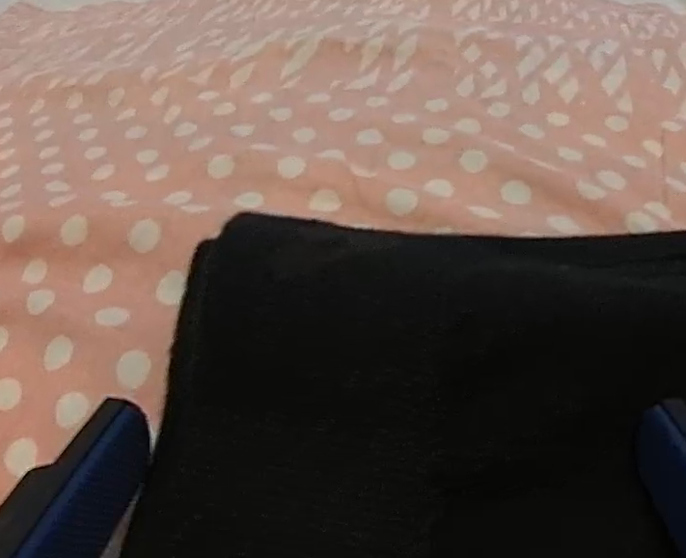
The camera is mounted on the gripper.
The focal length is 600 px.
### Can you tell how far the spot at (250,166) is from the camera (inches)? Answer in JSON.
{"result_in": 7.8}

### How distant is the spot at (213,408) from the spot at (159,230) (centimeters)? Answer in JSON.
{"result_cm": 7.4}

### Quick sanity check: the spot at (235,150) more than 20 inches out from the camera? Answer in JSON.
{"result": false}

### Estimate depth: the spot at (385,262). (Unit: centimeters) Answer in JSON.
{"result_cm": 12.9}

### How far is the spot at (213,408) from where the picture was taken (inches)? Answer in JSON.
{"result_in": 4.6}

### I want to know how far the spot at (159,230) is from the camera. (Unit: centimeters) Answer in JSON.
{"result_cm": 17.1}

